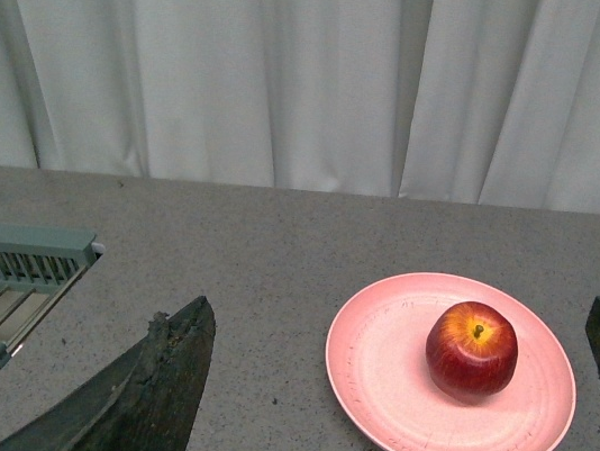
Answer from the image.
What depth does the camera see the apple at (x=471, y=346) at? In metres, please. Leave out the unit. 0.369
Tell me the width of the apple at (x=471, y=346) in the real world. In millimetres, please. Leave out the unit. 76
